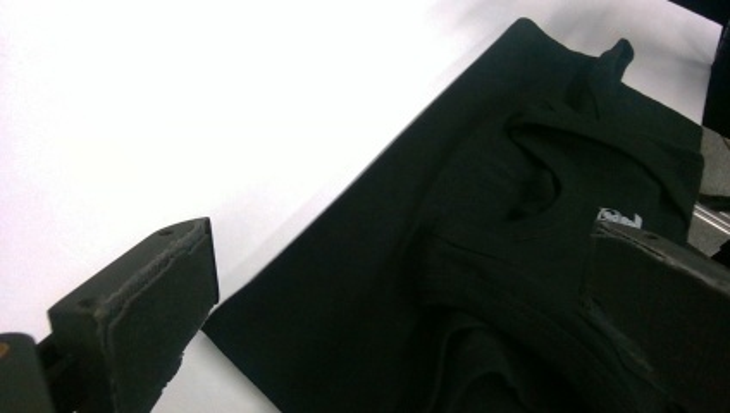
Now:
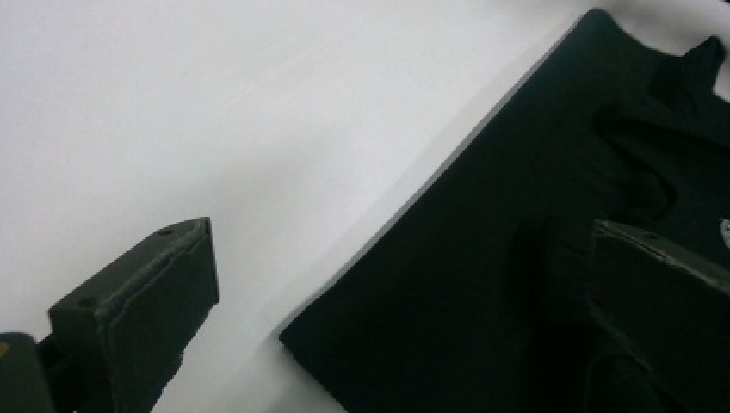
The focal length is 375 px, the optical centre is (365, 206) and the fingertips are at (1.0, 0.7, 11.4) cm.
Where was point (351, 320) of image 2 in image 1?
[260, 311]
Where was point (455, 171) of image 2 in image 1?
[370, 177]
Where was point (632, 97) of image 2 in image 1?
[539, 102]
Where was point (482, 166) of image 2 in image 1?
[395, 171]
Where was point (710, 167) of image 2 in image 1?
[600, 162]
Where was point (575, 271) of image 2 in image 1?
[448, 261]
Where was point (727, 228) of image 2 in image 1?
[601, 216]
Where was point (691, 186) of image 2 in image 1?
[578, 181]
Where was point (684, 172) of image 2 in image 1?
[575, 168]
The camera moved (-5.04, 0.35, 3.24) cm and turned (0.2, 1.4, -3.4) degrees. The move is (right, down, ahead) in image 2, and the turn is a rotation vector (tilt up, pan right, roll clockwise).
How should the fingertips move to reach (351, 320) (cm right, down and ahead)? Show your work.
Match in image 1: (260, 311)
Lens distortion: small
Without the rotation = (260, 311) rotated by (-0.2, -1.4, 3.4) degrees = (244, 306)
Disparity in x = 244 − 351 = -107 px
Pixels from centre = 244 − 365 = -121 px
Depth = (focal length × move right − pixels from centre × move ahead) ÷ disparity = (375 × (-5.04) − (-121) × 3.24) ÷ (-107) = (-1890 − (-392.04)) ÷ (-107) = -1497.96 ÷ (-107) = 14.0 cm
Right of the camera = (x − centre x) × depth ÷ focal length = (351 − 365) × 14.0 ÷ 375 = -0.5 cm
Down from the camera = (y − centre y) × depth ÷ focal length = (320 − 206) × 14.0 ÷ 375 = 4.3 cm
Offset = (right, down, depth) − fingertips = (-0.5, 4.3, 14.0) − (1.0, 0.7, 11.4) = (-1.5, 3.6, 2.6) cm
Would closing now pinch that exact spot? no
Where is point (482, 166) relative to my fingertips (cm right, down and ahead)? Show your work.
Match in image 1: (395, 171)
Lens distortion: small
Without the rotation = (395, 171) rotated by (-0.2, -1.4, 3.4) degrees = (388, 174)
Disparity in x = 388 − 482 = -94 px
Pixels from centre = 388 − 365 = 23 px
Depth = (focal length × move right − pixels from centre × move ahead) ÷ disparity = (375 × (-5.04) − 23 × 3.24) ÷ (-94) = (-1890 − 74.52) ÷ (-94) = -1964.52 ÷ (-94) = 20.9 cm
Right of the camera = (x − centre x) × depth ÷ focal length = (482 − 365) × 20.9 ÷ 375 = 6.5 cm
Down from the camera = (y − centre y) × depth ÷ focal length = (166 − 206) × 20.9 ÷ 375 = -2.2 cm
Offset = (right, down, depth) − fingertips = (6.5, -2.2, 20.9) − (1.0, 0.7, 11.4) = (5.5, -2.9, 9.5) cm
Would closing now pinch that exact spot? no
